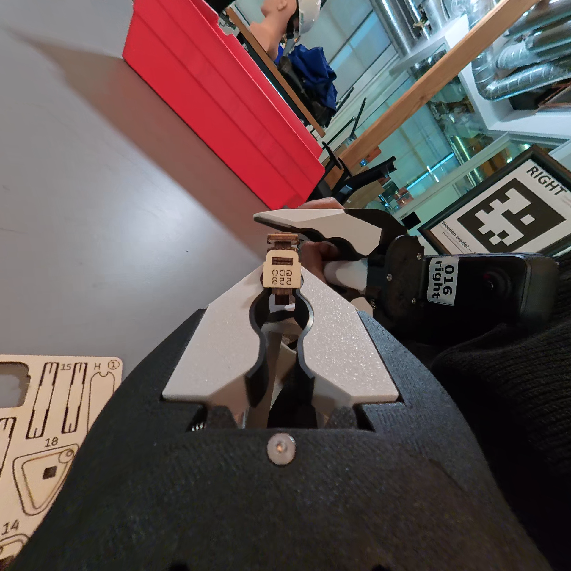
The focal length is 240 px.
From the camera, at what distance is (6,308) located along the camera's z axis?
0.334 ft

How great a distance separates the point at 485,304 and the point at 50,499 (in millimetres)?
239

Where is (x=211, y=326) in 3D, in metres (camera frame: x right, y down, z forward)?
(-0.027, 0.015, 0.086)

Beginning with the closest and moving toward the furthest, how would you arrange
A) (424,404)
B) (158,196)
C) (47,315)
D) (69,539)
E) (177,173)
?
(69,539)
(424,404)
(47,315)
(158,196)
(177,173)

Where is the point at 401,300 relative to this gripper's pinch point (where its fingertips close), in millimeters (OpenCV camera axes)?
(99, 27, 52)

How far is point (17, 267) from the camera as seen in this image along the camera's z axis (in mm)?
112

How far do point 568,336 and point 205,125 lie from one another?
430 mm

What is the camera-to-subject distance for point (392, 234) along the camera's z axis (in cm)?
19.6

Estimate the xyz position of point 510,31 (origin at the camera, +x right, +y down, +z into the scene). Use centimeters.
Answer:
(196.9, -223.0, 210.0)

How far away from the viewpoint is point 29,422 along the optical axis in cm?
8.9

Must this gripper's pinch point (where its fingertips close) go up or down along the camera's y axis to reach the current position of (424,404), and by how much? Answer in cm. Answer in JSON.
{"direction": "down", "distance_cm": 4.6}

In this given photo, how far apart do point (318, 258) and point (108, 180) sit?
0.177 meters

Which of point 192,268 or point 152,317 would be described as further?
point 192,268

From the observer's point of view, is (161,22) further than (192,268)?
Yes

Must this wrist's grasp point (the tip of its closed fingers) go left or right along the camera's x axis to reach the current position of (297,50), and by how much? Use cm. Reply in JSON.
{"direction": "right", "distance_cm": 6.6}

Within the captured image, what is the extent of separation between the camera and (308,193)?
35.6 centimetres

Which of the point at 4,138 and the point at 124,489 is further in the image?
the point at 4,138

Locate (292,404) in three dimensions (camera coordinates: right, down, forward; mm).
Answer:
(6, 100, 202)

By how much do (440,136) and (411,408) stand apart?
661.4cm

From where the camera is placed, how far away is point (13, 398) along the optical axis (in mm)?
91

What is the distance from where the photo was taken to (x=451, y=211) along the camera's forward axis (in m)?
0.682

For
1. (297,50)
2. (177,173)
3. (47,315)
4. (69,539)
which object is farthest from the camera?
(297,50)

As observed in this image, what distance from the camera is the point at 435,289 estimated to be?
0.669ft

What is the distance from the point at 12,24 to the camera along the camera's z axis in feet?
0.631

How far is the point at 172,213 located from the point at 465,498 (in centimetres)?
23.7

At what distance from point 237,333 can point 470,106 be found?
5.530 metres

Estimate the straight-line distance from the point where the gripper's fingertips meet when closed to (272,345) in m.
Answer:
0.093
